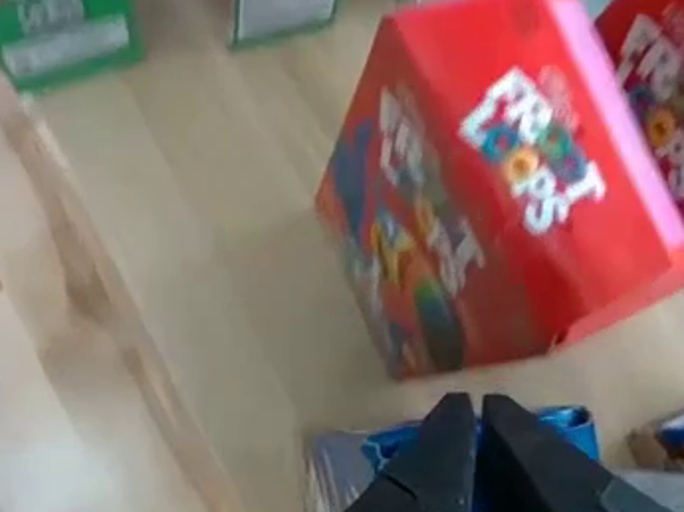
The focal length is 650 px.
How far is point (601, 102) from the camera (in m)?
0.13
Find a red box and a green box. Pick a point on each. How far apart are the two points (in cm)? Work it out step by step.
Red box: at (498, 207), depth ≈ 12.0 cm
Green box: at (48, 14), depth ≈ 18.0 cm
Offset across the image ≈ 13.6 cm
Depth offset = 18.0 - 12.0 = 6.0 cm
Distance = √(offset across the image² + depth offset²) = √(13.6² + 6.0²) = 14.9 cm
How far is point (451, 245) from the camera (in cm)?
14.2
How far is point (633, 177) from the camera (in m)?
0.12
